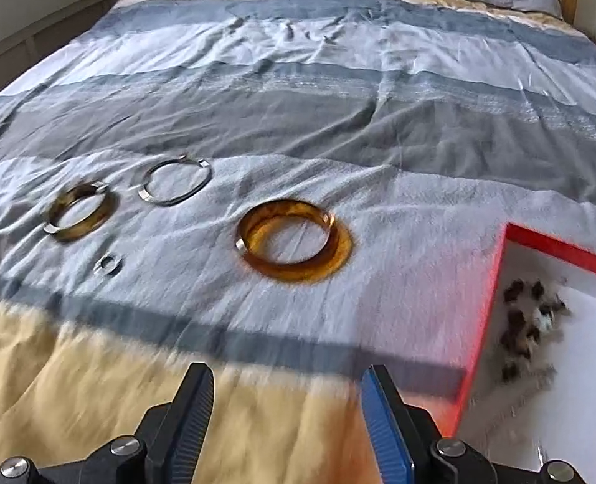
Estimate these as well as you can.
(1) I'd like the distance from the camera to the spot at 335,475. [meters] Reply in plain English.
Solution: Relative to the camera, the spot at 335,475 sits at a depth of 0.165 meters.
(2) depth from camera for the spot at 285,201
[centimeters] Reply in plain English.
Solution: The spot at 285,201 lies at roughly 30.6 centimeters from the camera.
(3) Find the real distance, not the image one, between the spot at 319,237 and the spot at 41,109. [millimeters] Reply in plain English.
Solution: Going straight from the spot at 319,237 to the spot at 41,109 covers 575 millimeters.
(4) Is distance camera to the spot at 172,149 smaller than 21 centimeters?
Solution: No
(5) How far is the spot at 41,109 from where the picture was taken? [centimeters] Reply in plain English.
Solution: The spot at 41,109 lies at roughly 53.5 centimeters from the camera.
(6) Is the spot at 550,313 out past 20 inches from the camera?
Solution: No
